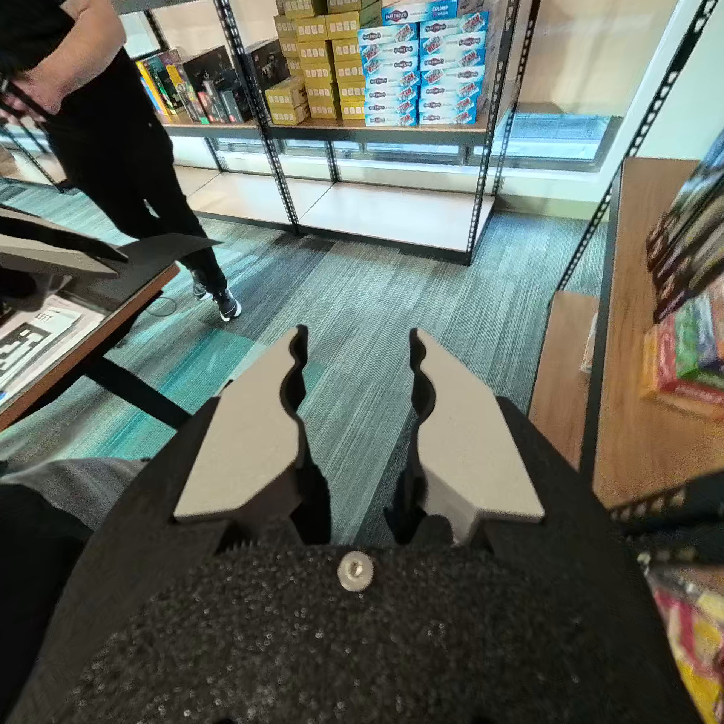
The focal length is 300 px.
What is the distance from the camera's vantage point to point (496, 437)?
0.08 m

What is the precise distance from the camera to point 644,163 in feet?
3.17

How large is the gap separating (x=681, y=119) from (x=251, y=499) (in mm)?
2312

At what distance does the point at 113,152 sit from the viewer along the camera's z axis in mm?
1090

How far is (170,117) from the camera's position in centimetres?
200.9

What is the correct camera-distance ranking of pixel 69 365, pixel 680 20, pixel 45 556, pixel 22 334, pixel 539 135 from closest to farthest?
pixel 45 556 < pixel 69 365 < pixel 22 334 < pixel 680 20 < pixel 539 135

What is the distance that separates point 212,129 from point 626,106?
2170 mm

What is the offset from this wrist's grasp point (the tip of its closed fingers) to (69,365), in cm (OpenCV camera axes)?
(-77.1, 2.6, 65.0)

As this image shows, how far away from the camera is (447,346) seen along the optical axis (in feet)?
4.91

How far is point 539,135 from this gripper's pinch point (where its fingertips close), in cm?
230.2

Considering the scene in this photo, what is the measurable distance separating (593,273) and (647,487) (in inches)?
61.06

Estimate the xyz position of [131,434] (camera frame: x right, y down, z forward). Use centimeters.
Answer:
(-110.7, 34.6, 145.6)

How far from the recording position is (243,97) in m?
1.69

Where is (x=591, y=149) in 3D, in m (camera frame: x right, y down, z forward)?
(1.304, -1.207, 1.726)

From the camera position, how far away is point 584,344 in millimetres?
1288

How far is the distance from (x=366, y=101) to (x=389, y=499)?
172.3 centimetres

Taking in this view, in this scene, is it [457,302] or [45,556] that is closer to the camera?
[45,556]

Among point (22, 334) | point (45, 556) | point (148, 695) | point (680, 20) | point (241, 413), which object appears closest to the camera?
point (148, 695)

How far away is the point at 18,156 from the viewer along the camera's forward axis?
13.367ft

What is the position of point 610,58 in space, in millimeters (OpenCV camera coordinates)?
(1109, -1354, 1354)

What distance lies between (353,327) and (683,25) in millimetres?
1809

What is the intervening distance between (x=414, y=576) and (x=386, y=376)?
1.40m

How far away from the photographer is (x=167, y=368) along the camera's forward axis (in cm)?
165.7

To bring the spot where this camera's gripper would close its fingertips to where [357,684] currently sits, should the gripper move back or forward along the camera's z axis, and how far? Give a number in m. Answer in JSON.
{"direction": "back", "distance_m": 0.113}

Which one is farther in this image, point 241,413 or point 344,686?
point 241,413

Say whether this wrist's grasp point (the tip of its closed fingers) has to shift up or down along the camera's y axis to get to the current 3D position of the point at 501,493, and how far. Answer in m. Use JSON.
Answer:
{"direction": "down", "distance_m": 0.044}

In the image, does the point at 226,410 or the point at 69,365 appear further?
the point at 69,365
